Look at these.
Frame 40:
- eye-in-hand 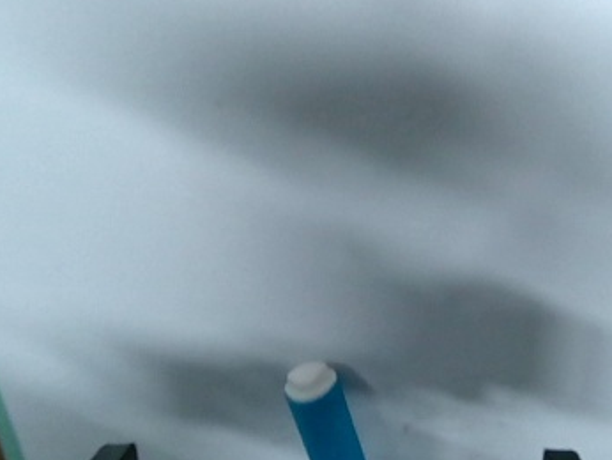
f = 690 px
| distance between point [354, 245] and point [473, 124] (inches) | 2 |
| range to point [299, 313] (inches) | 8 |
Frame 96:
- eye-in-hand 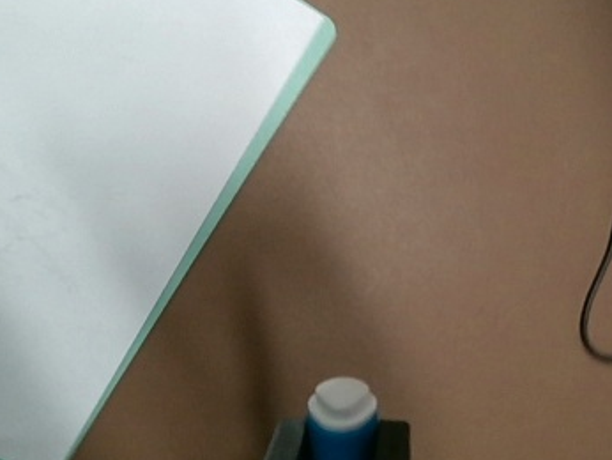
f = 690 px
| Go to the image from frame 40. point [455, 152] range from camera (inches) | 7 |
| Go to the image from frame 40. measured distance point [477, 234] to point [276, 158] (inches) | 2 |
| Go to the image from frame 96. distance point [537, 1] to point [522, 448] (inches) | 11 |
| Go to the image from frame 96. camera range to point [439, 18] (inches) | 15 |
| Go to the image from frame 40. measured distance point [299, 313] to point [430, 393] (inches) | 2 |
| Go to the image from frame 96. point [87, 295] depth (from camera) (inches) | 15 |
